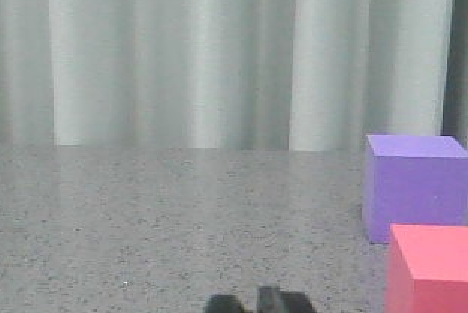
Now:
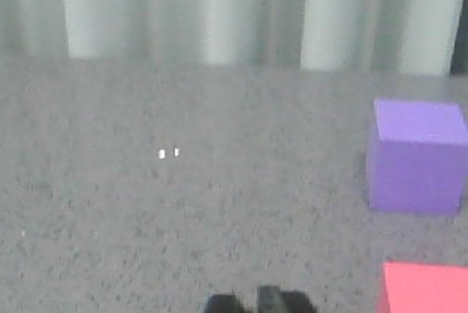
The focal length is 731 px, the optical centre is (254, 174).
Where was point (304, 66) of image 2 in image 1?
[292, 149]
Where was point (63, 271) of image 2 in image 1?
[35, 290]
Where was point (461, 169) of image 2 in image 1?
[463, 189]
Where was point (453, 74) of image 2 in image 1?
hidden
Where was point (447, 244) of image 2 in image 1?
hidden
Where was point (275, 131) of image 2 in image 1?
[266, 190]
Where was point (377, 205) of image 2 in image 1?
[378, 237]
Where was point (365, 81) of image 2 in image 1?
[355, 158]
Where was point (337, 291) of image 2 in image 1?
[341, 300]
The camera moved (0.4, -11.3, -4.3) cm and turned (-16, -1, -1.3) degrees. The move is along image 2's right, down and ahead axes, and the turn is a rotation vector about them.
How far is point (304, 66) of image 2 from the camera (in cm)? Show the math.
Same point in image 1: (292, 149)
Lens distortion: small
Corrected for the turn = (292, 149) rotated by (16, 1, 1.3) degrees = (310, -62)
Shift in y = -62 − 66 = -128 px
Pixels from centre = -62 − 174 = -236 px
Depth = (focal length × move down − pixels from centre × move ahead) ÷ shift = (731 × (-11.3) − (-236) × (-4.3)) ÷ (-128) = (-8260.3 − 1014.8) ÷ (-128) = -9275.1 ÷ (-128) = 72.5 cm
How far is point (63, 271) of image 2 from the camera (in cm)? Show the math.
Same point in image 1: (35, 290)
Lens distortion: small
Corrected for the turn = (35, 290) rotated by (16, 1, 1.3) degrees = (50, 80)
Shift in y = 80 − 271 = -191 px
Pixels from centre = 80 − 174 = -94 px
Depth = (focal length × move down − pixels from centre × move ahead) ÷ shift = (731 × (-11.3) − (-94) × (-4.3)) ÷ (-191) = (-8260.3 − 404.2) ÷ (-191) = -8664.5 ÷ (-191) = 45.4 cm
